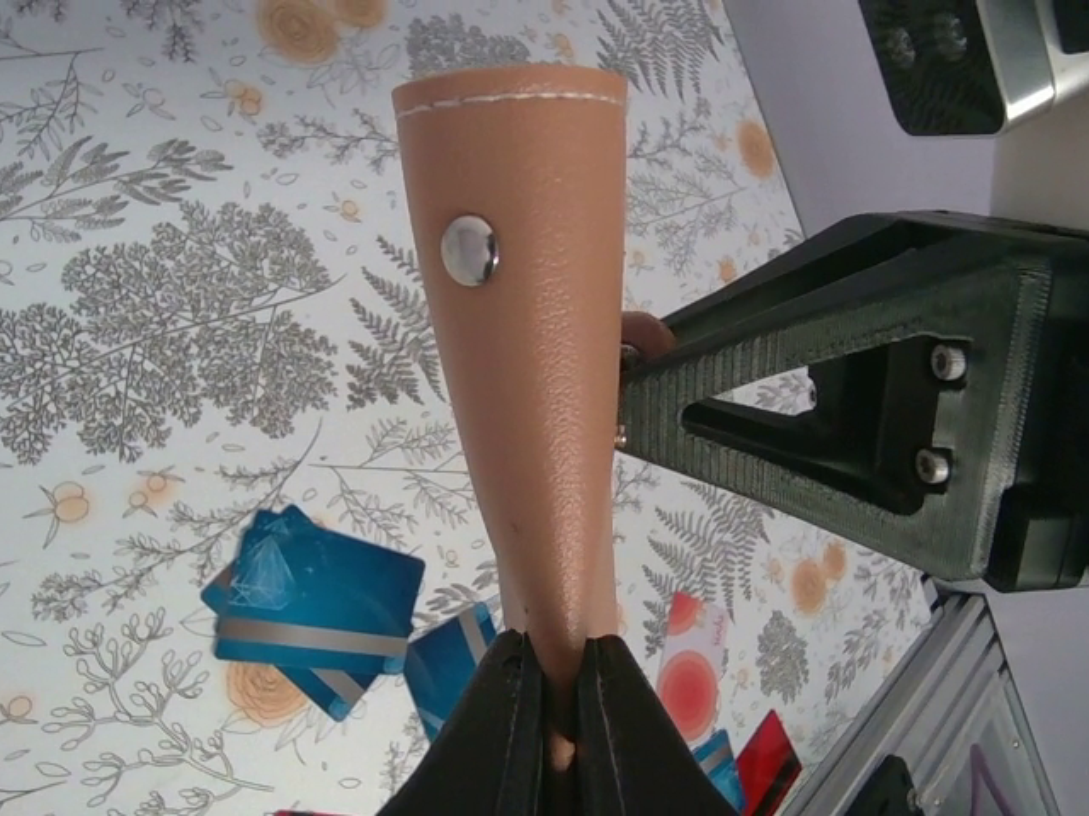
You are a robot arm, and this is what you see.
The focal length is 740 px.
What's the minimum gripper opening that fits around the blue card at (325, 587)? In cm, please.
6 cm wide.
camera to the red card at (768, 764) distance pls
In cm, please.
49 cm, roughly.
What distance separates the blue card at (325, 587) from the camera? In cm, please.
About 33 cm from the camera.
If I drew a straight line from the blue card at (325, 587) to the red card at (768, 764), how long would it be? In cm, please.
roughly 33 cm
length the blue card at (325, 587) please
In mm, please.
Estimated 84 mm.
